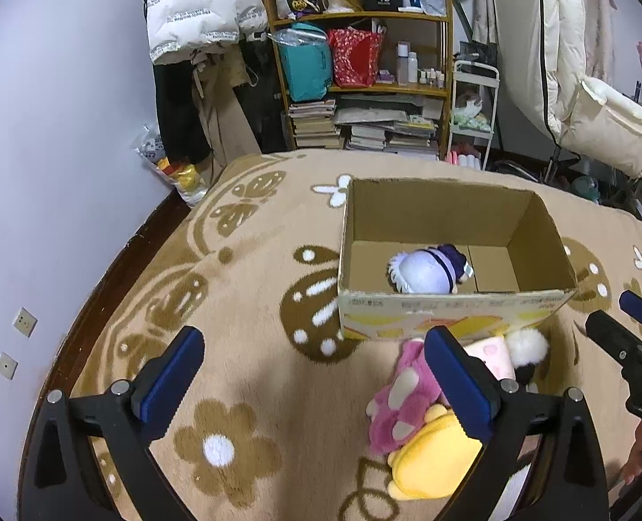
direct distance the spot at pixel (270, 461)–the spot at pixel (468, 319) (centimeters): 23.9
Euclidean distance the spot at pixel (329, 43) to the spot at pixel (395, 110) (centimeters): 40.7
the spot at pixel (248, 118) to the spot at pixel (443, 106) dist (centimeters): 85.8
